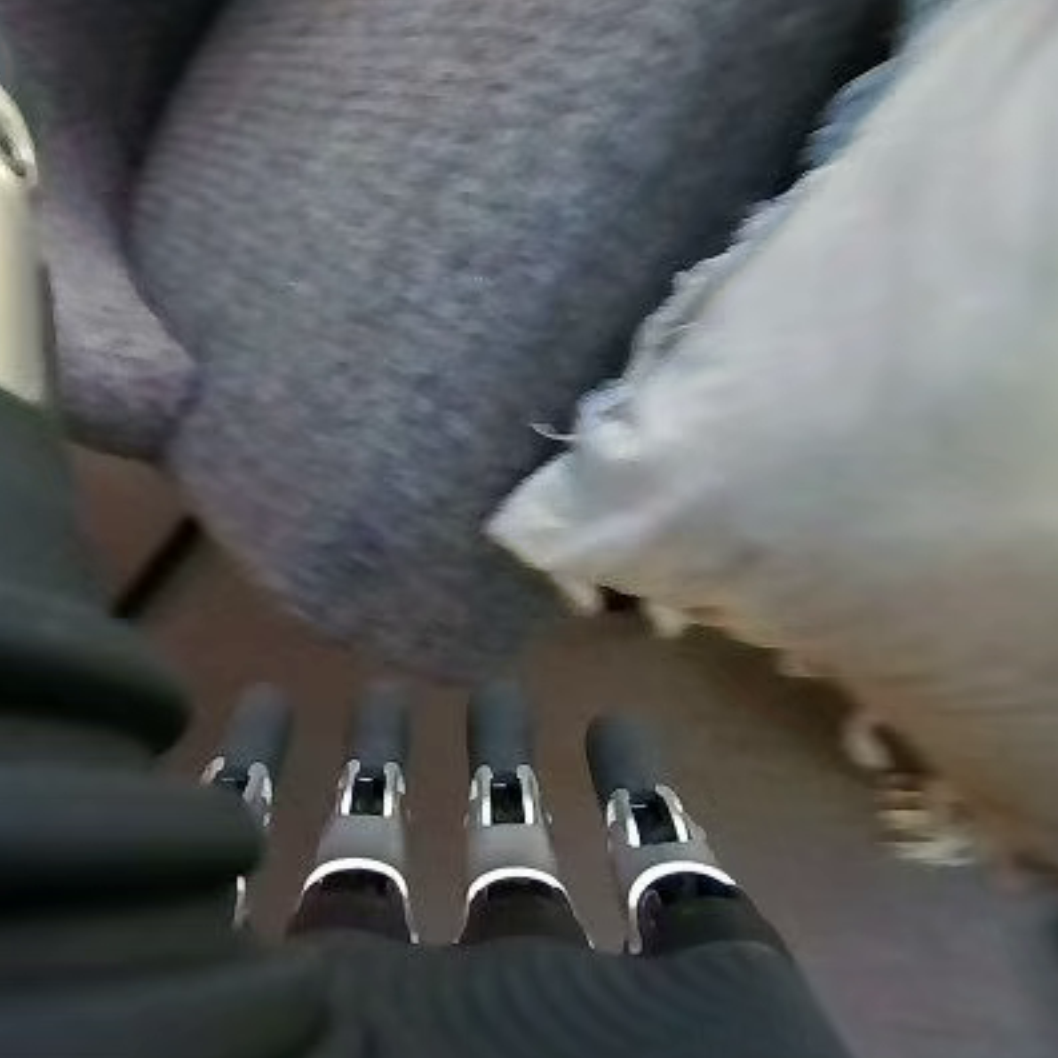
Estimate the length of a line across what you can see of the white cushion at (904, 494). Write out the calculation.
Actual size ≈ 46.3 cm
Endpoints: (904, 33), (904, 854)
Size in the image = 854 − 33 = 821 px
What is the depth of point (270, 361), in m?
0.442
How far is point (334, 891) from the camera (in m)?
0.109
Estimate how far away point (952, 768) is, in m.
0.421
